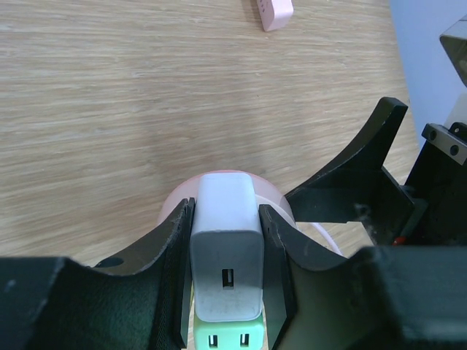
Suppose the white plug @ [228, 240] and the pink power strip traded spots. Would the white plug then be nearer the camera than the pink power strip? No.
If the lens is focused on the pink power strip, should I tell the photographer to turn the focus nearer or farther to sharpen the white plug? Nearer.
